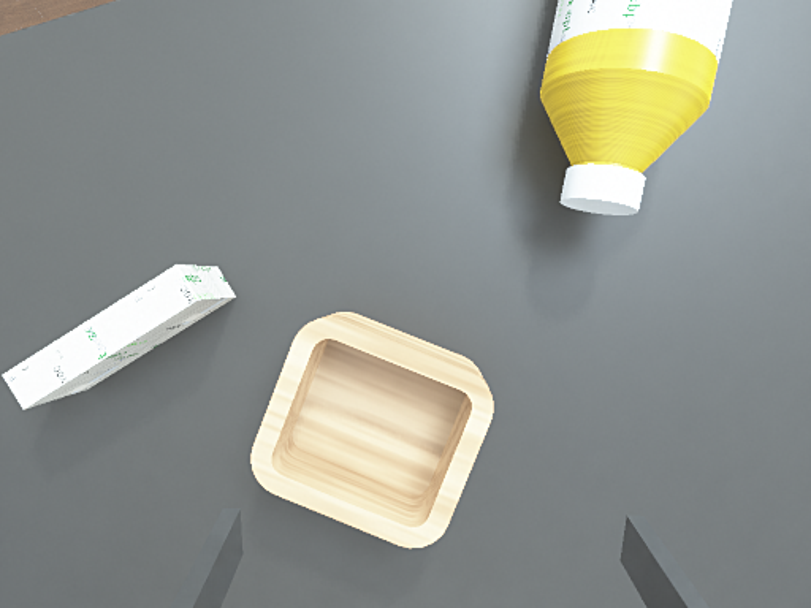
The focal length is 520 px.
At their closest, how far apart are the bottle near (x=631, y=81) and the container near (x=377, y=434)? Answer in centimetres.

7.8 centimeters

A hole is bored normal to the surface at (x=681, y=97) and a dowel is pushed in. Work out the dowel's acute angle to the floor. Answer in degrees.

46 deg

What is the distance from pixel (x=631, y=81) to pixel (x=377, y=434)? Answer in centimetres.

17.6 centimeters

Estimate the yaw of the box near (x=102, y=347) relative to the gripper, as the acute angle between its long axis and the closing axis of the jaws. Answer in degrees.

33 deg

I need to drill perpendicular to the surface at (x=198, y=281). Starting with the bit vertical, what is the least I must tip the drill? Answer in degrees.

90 deg

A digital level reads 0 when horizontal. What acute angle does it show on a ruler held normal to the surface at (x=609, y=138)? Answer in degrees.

51 deg

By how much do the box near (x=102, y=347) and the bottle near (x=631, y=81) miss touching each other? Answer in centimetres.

15.1 centimeters

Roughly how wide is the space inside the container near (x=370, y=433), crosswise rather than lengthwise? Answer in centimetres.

6.0 centimeters

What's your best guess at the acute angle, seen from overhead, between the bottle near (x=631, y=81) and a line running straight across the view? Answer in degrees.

79 deg

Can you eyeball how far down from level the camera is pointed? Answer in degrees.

86 deg

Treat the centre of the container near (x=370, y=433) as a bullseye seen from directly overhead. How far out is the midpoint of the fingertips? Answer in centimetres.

2.5 centimeters

